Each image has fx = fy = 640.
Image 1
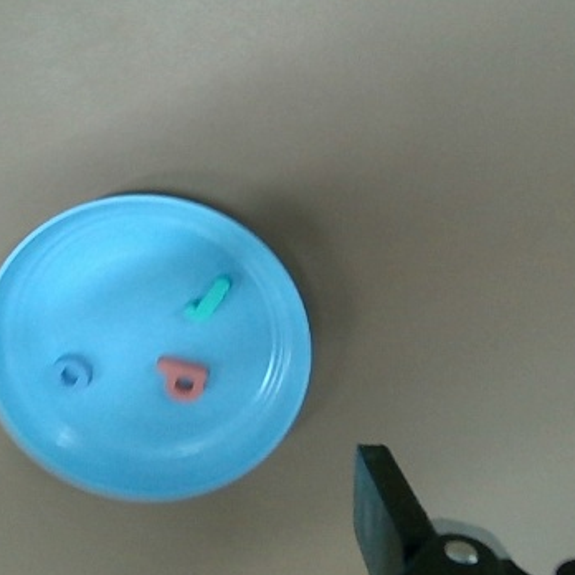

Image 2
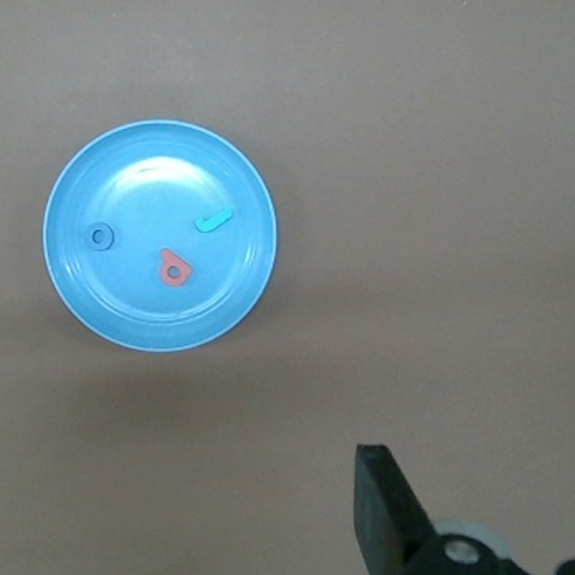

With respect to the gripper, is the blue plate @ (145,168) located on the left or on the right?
left
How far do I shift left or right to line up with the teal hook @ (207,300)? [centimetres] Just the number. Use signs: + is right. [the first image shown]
0.9
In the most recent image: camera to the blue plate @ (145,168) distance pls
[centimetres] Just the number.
55.3
